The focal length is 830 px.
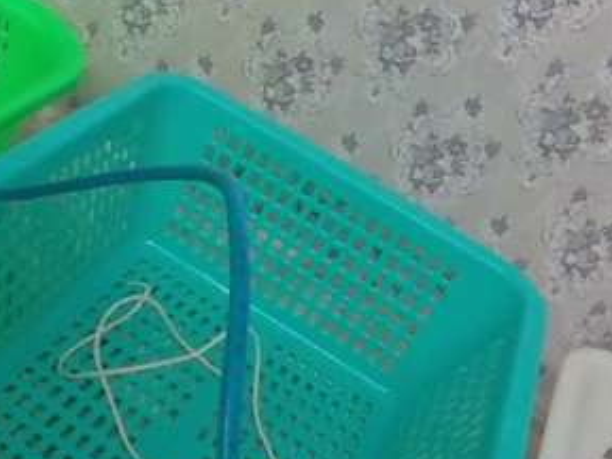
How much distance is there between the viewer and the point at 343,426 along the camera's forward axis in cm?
47.7

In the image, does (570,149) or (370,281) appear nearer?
(370,281)

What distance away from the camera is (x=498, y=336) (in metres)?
0.46

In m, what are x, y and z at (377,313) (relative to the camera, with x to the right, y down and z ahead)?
(0.041, 0.050, 0.502)

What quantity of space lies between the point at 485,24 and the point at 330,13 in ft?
0.32

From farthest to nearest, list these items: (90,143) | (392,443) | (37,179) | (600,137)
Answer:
1. (600,137)
2. (392,443)
3. (90,143)
4. (37,179)

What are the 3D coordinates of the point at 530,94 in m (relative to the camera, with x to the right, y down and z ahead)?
(0.139, -0.085, 0.535)

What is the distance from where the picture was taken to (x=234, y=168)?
498 millimetres

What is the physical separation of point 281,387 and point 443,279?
111 mm

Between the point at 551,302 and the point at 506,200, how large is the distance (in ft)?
0.27

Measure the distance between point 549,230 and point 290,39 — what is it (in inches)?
8.47

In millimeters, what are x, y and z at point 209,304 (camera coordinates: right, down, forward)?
(-59, 46, 502)

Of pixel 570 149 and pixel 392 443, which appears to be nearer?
pixel 392 443

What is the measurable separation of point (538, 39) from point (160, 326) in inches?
11.24

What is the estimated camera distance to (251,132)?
490mm

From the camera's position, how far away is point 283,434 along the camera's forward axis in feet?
1.49

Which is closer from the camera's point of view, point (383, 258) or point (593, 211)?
point (383, 258)

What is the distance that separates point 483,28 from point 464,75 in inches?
1.25

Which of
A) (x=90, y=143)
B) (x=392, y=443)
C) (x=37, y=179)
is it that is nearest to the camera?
(x=37, y=179)

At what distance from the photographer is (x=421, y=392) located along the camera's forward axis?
491mm

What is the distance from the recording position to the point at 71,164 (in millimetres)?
407

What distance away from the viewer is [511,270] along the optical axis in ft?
1.58

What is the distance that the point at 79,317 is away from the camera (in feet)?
1.47
